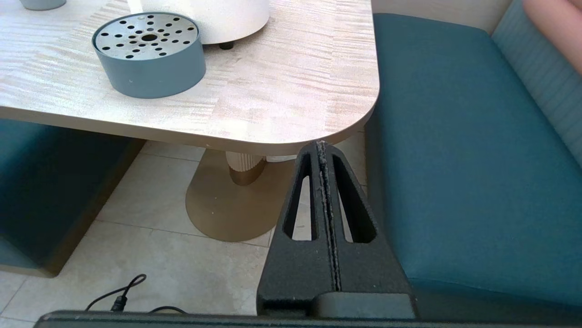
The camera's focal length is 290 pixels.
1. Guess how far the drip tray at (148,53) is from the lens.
That's 0.34 m.
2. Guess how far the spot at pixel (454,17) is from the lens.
That's 1.13 m.
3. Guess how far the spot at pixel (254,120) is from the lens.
That's 0.37 m.
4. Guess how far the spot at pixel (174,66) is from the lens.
That's 0.36 m.
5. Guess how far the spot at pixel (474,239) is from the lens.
That's 0.54 m.
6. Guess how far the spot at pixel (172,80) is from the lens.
That's 0.37 m.
